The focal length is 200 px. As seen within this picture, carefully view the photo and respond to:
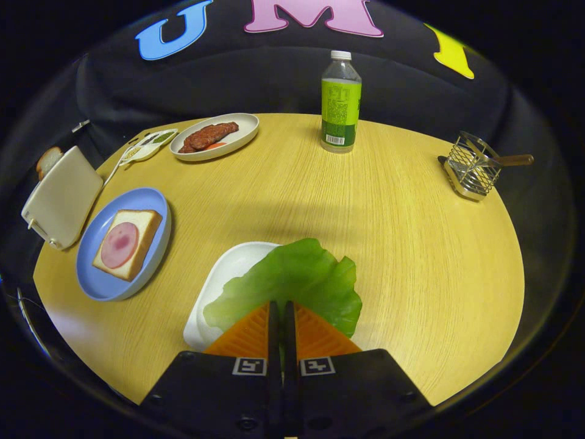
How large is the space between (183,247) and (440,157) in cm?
51.9

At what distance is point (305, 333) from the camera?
0.317 ft

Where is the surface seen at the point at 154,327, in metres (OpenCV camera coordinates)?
(-0.158, 0.140, 0.155)

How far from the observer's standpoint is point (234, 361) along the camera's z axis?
2.39 inches

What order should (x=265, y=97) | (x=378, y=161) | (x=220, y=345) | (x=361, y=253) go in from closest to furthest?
(x=220, y=345)
(x=361, y=253)
(x=378, y=161)
(x=265, y=97)

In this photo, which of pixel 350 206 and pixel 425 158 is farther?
pixel 425 158

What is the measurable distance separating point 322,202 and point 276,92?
450 mm

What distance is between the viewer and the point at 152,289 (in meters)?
0.187

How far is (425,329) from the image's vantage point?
144 millimetres

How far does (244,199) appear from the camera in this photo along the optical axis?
0.907 ft

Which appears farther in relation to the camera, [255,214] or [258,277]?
[255,214]

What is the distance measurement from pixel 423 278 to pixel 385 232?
0.270ft

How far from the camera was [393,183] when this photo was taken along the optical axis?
29.0cm

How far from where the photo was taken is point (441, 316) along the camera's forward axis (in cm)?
15.0

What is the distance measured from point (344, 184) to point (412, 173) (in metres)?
0.144

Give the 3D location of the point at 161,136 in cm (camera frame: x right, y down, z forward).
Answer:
(-38.2, -28.6, 44.8)

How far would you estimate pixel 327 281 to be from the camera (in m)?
0.157

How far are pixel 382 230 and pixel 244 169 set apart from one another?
24.3 cm

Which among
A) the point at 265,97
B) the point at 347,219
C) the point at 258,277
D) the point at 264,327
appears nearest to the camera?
the point at 264,327

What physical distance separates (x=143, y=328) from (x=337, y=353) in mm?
226

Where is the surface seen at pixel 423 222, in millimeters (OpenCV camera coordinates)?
(186, 2, 239)

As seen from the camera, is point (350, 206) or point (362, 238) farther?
point (350, 206)

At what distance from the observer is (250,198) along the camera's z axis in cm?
27.8
